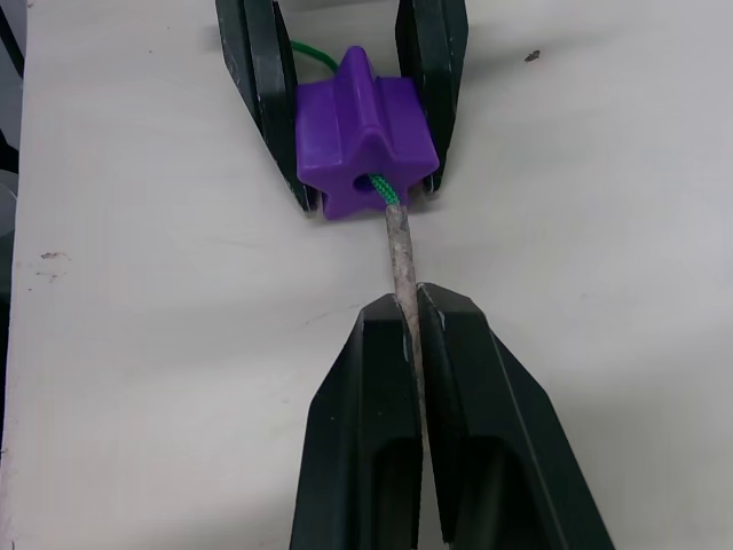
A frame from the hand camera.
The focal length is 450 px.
(1) Give me the range from the camera to the spot at <406, 366>. No need to be exact.
Solution: ~3 inches
(2) Which is the more distant of the spot at <46, 244> and the spot at <501, 367>?
Solution: the spot at <46, 244>
(3) Guess how far the spot at <278, 389> is from the lens. No need to be exact.
Solution: ~4 inches
(4) What's the range from the camera to the spot at <338, 219>? No need to be exact.
Solution: ~5 inches
(5) what depth is the spot at <439, 314> at
No need to be exact.
Solution: ~3 inches
(6) Let me know the depth of the spot at <265, 403>. No need to be exact.
Solution: ~4 inches
